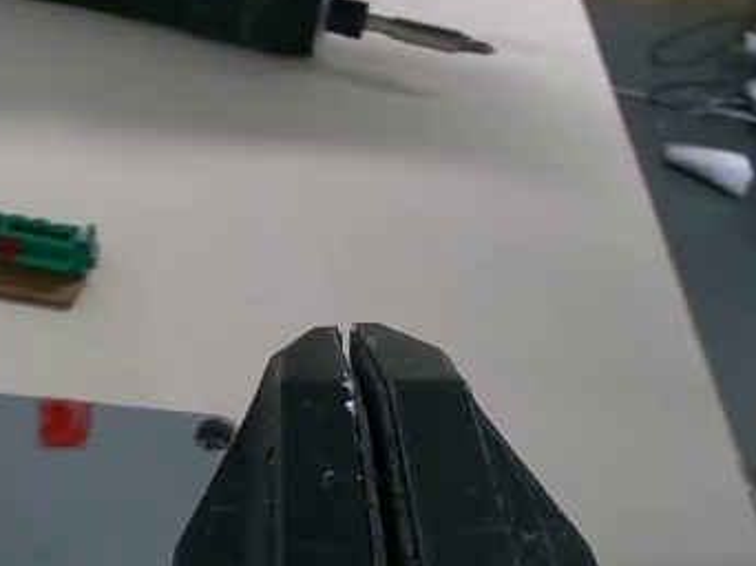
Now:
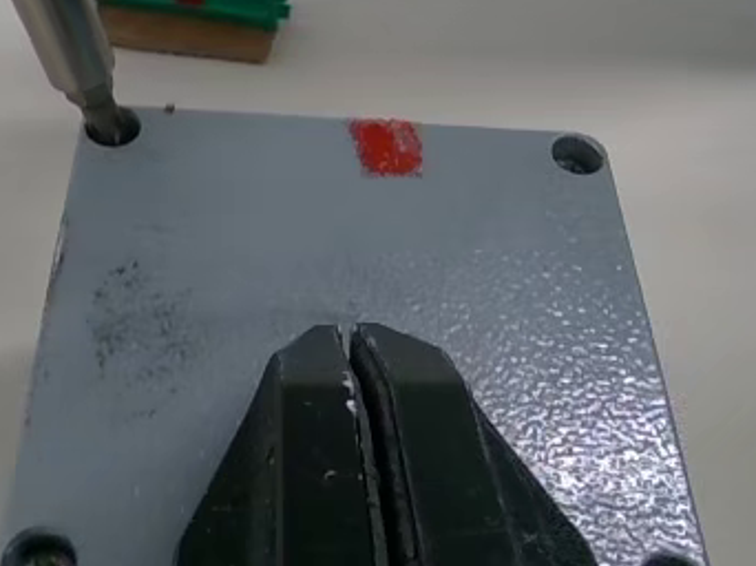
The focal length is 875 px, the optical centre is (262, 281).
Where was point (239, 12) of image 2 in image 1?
[49, 265]
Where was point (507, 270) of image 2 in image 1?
[126, 538]
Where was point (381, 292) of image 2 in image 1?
[17, 554]
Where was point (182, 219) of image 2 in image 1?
out of view
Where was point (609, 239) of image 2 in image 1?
hidden
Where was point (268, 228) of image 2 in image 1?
out of view
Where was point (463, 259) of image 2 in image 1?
[92, 528]
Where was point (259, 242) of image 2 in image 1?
out of view
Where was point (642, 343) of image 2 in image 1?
out of view
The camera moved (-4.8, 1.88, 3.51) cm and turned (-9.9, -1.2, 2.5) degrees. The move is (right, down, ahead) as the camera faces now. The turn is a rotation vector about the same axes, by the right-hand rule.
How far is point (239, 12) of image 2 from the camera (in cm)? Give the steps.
In image 1: (49, 265)
Lens distortion: small
Corrected for the turn = (49, 265) rotated by (9.9, 1.2, -2.5) degrees = (61, 121)
Parallax in x = 61 - 239 = -178 px
Pixels from centre = 61 - 262 = -201 px
Depth = (focal length * move right - pixels from centre * move ahead) / parallax = (875 * (-4.8) - (-201) * 3.51) / (-178) = (-4200 - (-705.51)) / (-178) = -3494.49 / (-178) = 19.6 cm
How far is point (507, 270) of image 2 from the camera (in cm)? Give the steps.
In image 1: (126, 538)
Lens distortion: small
Corrected for the turn = (126, 538) rotated by (9.9, 1.2, -2.5) degrees = (157, 385)
Parallax in x = 157 - 507 = -350 px
Pixels from centre = 157 - 262 = -105 px
Depth = (focal length * move right - pixels from centre * move ahead) / parallax = (875 * (-4.8) - (-105) * 3.51) / (-350) = (-4200 - (-368.55)) / (-350) = -3831.45 / (-350) = 10.9 cm
